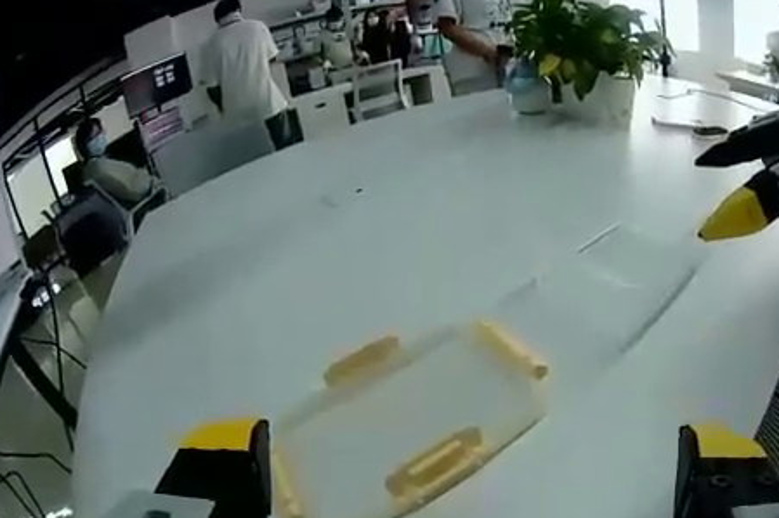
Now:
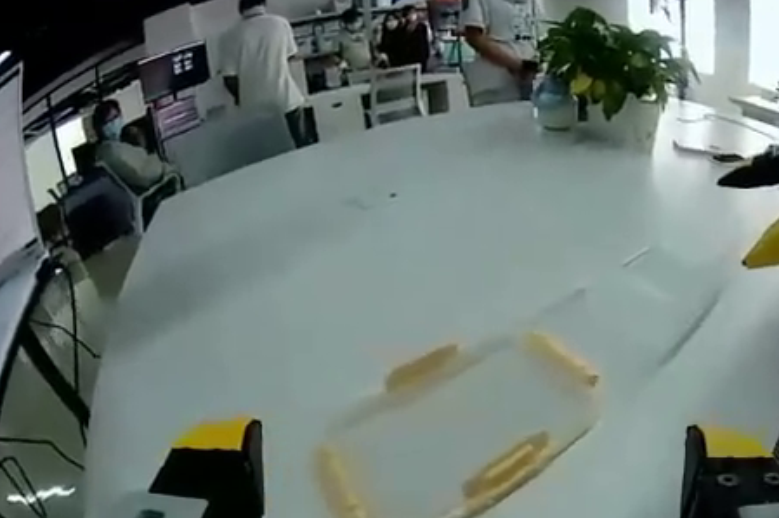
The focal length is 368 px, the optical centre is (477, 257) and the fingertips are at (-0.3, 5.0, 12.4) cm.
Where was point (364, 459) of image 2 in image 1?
[302, 455]
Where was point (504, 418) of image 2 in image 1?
[442, 412]
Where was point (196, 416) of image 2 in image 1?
[195, 418]
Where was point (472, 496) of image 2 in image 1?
[400, 493]
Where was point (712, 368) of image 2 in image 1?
[681, 352]
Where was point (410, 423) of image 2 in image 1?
[349, 418]
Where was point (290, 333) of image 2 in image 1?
[255, 333]
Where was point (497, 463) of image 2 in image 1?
[421, 459]
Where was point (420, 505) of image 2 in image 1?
[352, 501]
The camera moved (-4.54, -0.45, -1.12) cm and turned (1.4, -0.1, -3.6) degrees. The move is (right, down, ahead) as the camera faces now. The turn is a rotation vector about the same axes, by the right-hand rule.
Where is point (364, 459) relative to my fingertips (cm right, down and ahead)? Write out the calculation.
In image 1: (302, 455)
Lens distortion: too large to triangulate
Depth ≈ 20.7 cm
Right of the camera ≈ -7.4 cm
Down from the camera ≈ 13.3 cm
Offset = (right, down, depth) - fingertips = (-7.4, 13.3, 20.7) - (-0.3, 5.0, 12.4) = (-7.1, 8.3, 8.3) cm
Between the fingers? no
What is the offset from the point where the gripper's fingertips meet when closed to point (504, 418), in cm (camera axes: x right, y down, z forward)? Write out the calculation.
In image 1: (442, 412)
Lens distortion: small
With the camera's turn undone = (442, 412) rotated by (-1.4, 0.1, 3.6) degrees = (432, 420)
Parallax in x = 432 - 504 = -72 px
Pixels from centre = 432 - 477 = -45 px
Depth = (focal length × move right - pixels from centre × move ahead) / parallax = (368 × (-4.54) - (-45) × (-1.12)) / (-72) = (-1670.72 - 50.4) / (-72) = -1721.12 / (-72) = 23.9 cm
Right of the camera ≈ 1.8 cm
Down from the camera ≈ 11.2 cm
Offset = (right, down, depth) - fingertips = (1.8, 11.2, 23.9) - (-0.3, 5.0, 12.4) = (2.1, 6.2, 11.5) cm
Between the fingers? no
